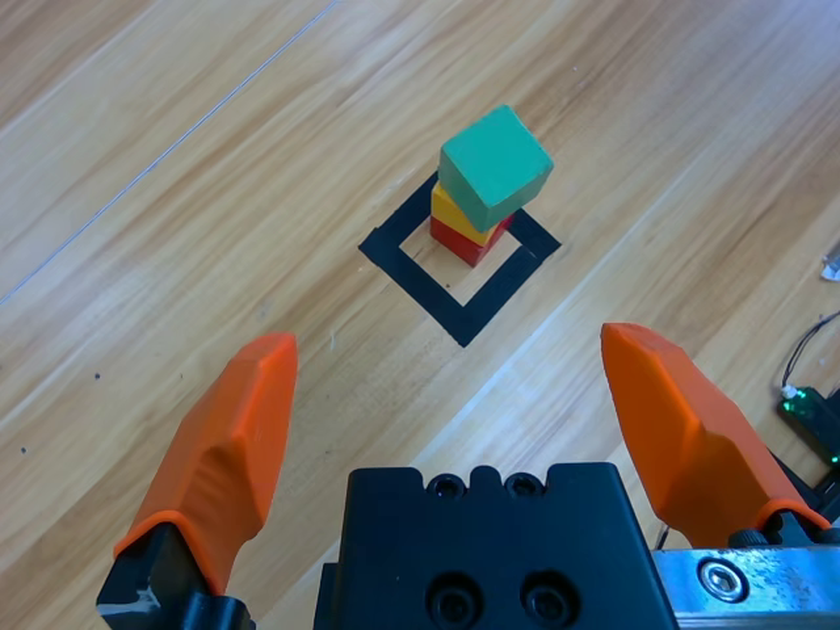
[request] I'm about to grab the green cube at pixel (494,169). How wide is it, in cm? Format: JSON
[reply] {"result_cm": 5.1}
[request] Please determine how far apart the yellow cube at pixel (448,213) and the green cube at pixel (494,169) are. (Unit: cm) Format: JSON
[reply] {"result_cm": 6.1}
[request] Need to know the nearer one: the yellow cube at pixel (448,213) or the green cube at pixel (494,169). Format: JSON
[reply] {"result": "green cube"}
